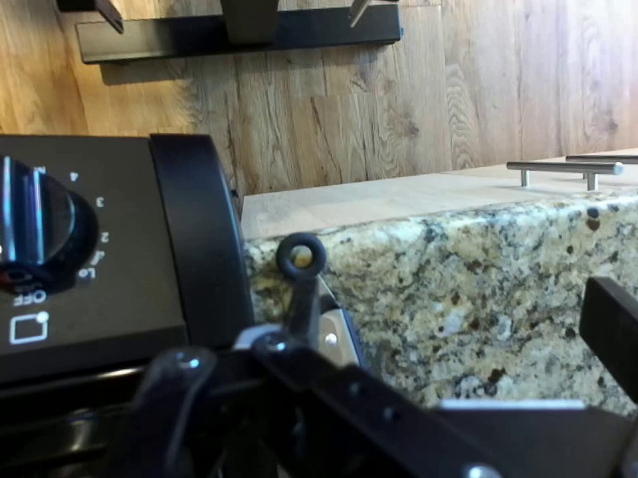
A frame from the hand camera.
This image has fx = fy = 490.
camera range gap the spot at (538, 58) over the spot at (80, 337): 94.2 cm
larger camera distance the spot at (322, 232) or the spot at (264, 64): the spot at (264, 64)
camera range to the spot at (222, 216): 23.2 cm
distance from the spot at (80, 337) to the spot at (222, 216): 8.1 cm
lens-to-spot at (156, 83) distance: 95.5 cm
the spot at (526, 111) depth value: 118.9 cm
